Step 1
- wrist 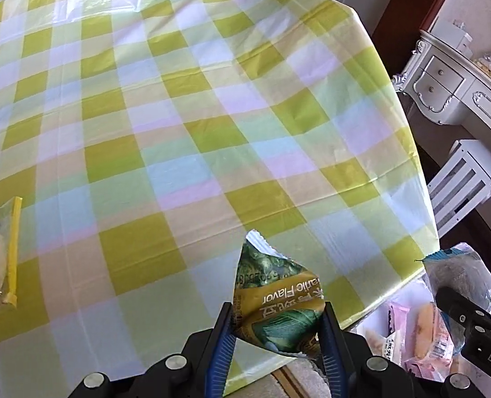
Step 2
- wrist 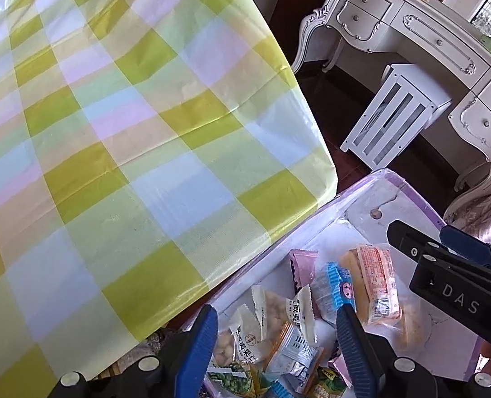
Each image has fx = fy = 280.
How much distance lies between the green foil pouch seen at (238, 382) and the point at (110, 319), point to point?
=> The direct distance between the green foil pouch seen at (238, 382) and the point at (110, 319) works out to 141 mm.
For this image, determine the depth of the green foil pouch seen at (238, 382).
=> The camera is separated from the green foil pouch seen at (238, 382) by 210 mm.
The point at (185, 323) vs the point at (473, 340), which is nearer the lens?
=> Of the point at (185, 323) and the point at (473, 340), the camera is closer to the point at (185, 323).
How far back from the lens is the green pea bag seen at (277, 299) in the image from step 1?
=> From the look of it, the green pea bag seen at (277, 299) in the image from step 1 is 102 mm from the camera.
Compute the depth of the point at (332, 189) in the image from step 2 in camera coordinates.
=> Looking through the camera, the point at (332, 189) in the image from step 2 is about 237 mm away.
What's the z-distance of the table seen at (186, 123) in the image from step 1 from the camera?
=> Seen from the camera, the table seen at (186, 123) in the image from step 1 lies at a depth of 301 mm.
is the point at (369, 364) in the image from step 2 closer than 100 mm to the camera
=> Yes.
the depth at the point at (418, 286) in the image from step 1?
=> Along the camera's viewing axis, the point at (418, 286) in the image from step 1 is 382 mm out.
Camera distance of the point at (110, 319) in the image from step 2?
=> Relative to the camera, the point at (110, 319) in the image from step 2 sits at a depth of 136 mm.
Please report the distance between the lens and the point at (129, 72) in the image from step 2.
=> Looking through the camera, the point at (129, 72) in the image from step 2 is about 256 mm away.
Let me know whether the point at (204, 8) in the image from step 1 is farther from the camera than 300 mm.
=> Yes.
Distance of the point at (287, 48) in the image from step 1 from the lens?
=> Along the camera's viewing axis, the point at (287, 48) in the image from step 1 is 347 mm out.
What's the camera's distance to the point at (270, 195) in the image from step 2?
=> The point at (270, 195) in the image from step 2 has a depth from the camera of 211 mm.
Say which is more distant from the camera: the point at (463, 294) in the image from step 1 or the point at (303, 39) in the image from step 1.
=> For the point at (463, 294) in the image from step 1 versus the point at (303, 39) in the image from step 1, the deeper object is the point at (303, 39) in the image from step 1.
